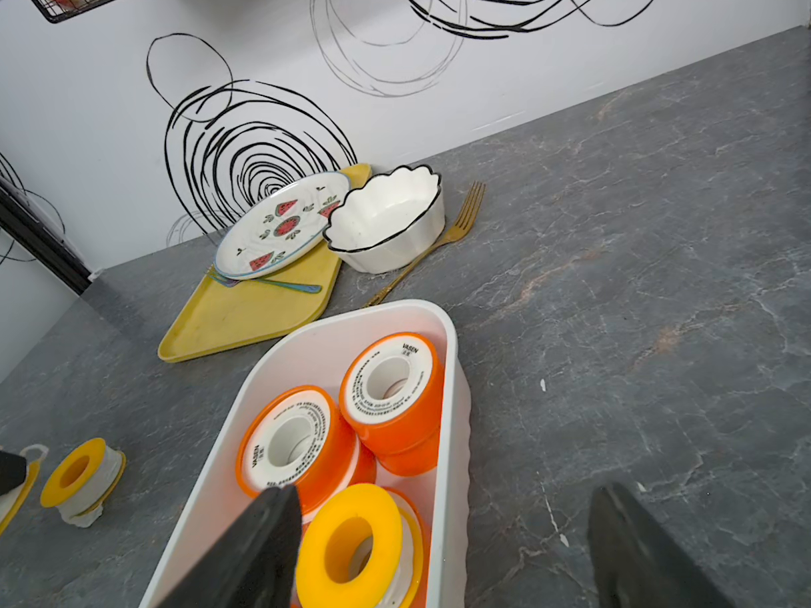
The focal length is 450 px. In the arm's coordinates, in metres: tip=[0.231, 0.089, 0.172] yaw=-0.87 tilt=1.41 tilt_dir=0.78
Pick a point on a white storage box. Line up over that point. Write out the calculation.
White storage box: at (311, 357)
Spot straight below the gripper: below the image
Error right in the image ≈ -0.165 m
Error up in the image ≈ 0.183 m
Image right, in the arm's axes = (cos(yaw), sin(yaw)) = (cos(-0.87), sin(-0.87)) = (0.645, -0.764)
Image up, in the arm's axes = (-sin(yaw), cos(yaw)) = (0.764, 0.645)
Move = error right × image right + error up × image up = -0.165 × (0.645, -0.764) + 0.183 × (0.764, 0.645) = (0.033, 0.244) m
New position = tip + move = (0.231, 0.089) + (0.033, 0.244) = (0.264, 0.333) m
Length of the move = √(0.033² + 0.244²) = 0.246 m
Lined up already (within 0.02 m)? 0.246 ≥ 0.02, so no
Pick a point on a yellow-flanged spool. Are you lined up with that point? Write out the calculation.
Yellow-flanged spool: at (80, 484)
Spot straight below the gripper: below the image
Error right in the image ≈ -0.389 m
Error up in the image ≈ 0.139 m
Image right, in the arm's axes = (cos(yaw), sin(yaw)) = (cos(-0.87), sin(-0.87)) = (0.645, -0.764)
Image up, in the arm's axes = (-sin(yaw), cos(yaw)) = (0.764, 0.645)
Move = error right × image right + error up × image up = -0.389 × (0.645, -0.764) + 0.139 × (0.764, 0.645) = (-0.145, 0.387) m
New position = tip + move = (0.231, 0.089) + (-0.145, 0.387) = (0.086, 0.476) m
Length of the move = √((-0.145)² + 0.387²) = 0.413 m
Lined up (within 0.02 m)? 0.413 ≥ 0.02, so no
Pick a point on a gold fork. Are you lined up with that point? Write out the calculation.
Gold fork: at (458, 231)
Spot straight below the gripper: below the image
Error right in the image ≈ -0.057 m
Error up in the image ≈ 0.340 m
Image right, in the arm's axes = (cos(yaw), sin(yaw)) = (cos(-0.87), sin(-0.87)) = (0.645, -0.764)
Image up, in the arm's axes = (-sin(yaw), cos(yaw)) = (0.764, 0.645)
Move = error right × image right + error up × image up = -0.057 × (0.645, -0.764) + 0.340 × (0.764, 0.645) = (0.223, 0.263) m
New position = tip + move = (0.231, 0.089) + (0.223, 0.263) = (0.454, 0.352) m
Length of the move = √(0.223² + 0.263²) = 0.345 m
Lined up (within 0.02 m)? 0.345 ≥ 0.02, so no
